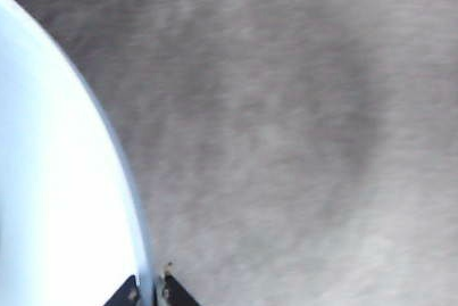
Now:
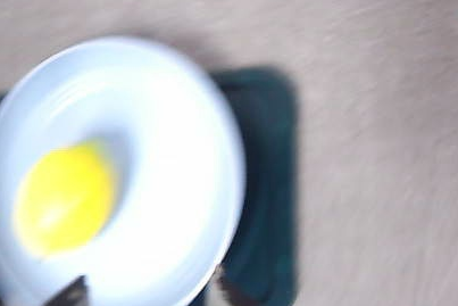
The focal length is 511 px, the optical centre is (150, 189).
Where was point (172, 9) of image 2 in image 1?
out of view
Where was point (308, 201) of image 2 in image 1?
out of view
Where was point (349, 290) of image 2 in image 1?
out of view
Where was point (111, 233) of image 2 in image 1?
out of view
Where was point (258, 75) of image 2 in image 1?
out of view
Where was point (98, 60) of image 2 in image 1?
out of view
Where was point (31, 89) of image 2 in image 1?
out of view
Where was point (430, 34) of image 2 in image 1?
out of view
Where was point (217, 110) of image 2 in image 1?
out of view
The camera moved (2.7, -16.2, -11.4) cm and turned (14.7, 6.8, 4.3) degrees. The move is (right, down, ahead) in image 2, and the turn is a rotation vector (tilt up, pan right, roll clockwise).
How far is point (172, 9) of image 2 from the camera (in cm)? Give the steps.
Match in image 1: out of view, so can't triangulate
Depth: about 35.1 cm
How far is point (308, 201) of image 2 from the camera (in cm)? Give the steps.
Match in image 1: out of view, so can't triangulate
Depth: about 29.9 cm
